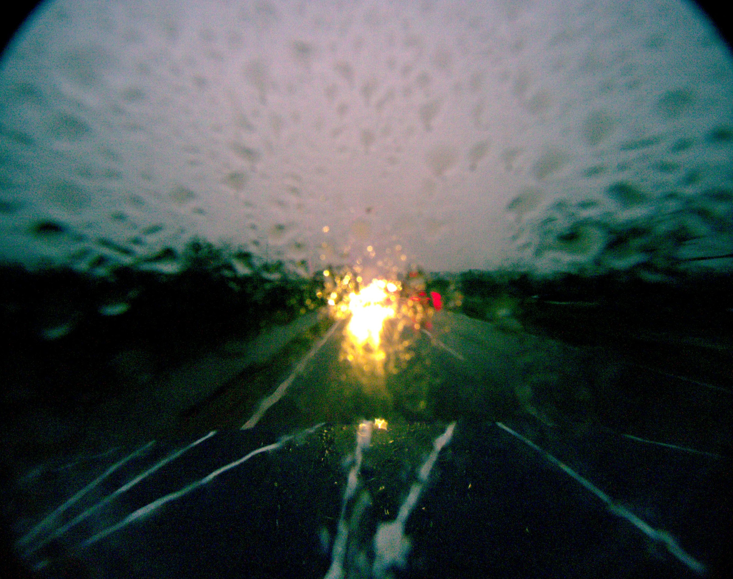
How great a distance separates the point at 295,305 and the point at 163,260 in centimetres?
5078

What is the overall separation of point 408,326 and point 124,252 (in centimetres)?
5699

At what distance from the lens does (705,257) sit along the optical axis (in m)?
12.8

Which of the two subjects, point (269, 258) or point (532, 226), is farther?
point (269, 258)

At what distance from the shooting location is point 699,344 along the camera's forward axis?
35.1 feet

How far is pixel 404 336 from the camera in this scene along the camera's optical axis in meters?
8.93

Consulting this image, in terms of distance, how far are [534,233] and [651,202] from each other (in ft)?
16.9

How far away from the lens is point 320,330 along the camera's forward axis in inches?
434

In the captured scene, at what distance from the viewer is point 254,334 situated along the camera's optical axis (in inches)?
429

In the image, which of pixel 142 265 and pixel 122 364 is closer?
pixel 122 364

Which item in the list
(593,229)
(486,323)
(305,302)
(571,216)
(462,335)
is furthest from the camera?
(305,302)

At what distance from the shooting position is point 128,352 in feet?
21.0

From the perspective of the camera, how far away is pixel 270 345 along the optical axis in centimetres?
906

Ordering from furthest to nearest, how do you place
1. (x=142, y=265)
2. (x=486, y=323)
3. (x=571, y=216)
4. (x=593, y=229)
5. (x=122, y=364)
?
(x=142, y=265) > (x=571, y=216) > (x=593, y=229) > (x=486, y=323) > (x=122, y=364)

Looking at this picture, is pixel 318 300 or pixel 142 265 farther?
pixel 142 265

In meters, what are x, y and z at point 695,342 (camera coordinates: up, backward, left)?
(-2.15, -11.01, -14.01)

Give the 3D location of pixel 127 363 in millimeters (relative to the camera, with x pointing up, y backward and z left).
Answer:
(-1740, -6269, 5846)

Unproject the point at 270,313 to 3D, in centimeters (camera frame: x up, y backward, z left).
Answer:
(-135, -1685, 637)

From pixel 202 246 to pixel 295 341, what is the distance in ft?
250

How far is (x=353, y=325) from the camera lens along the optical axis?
11846 mm

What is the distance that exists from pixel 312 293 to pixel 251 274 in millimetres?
31910

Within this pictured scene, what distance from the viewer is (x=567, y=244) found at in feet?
56.2

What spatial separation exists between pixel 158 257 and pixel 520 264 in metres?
82.3
